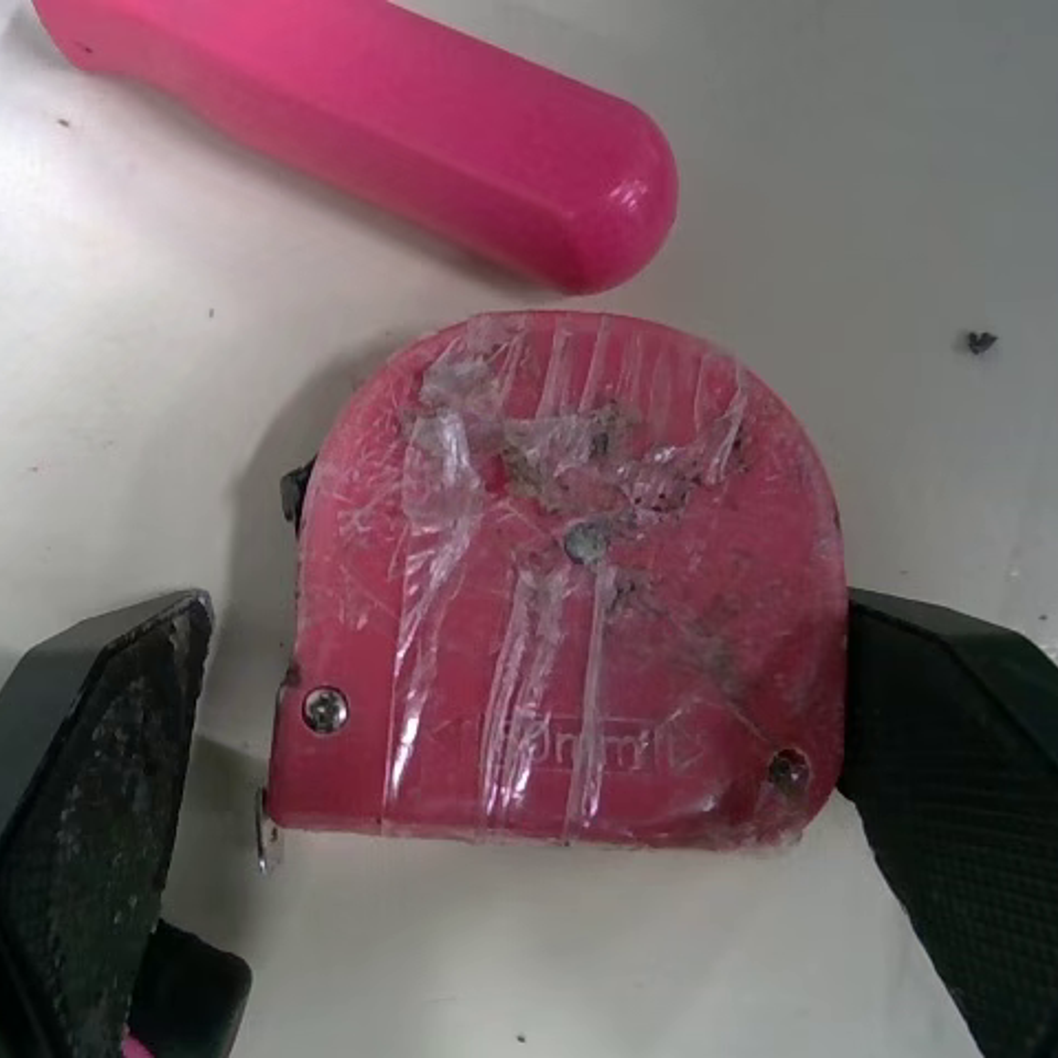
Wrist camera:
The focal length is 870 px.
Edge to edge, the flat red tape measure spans 55 millimeters.
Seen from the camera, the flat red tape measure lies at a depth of 85 millimeters.
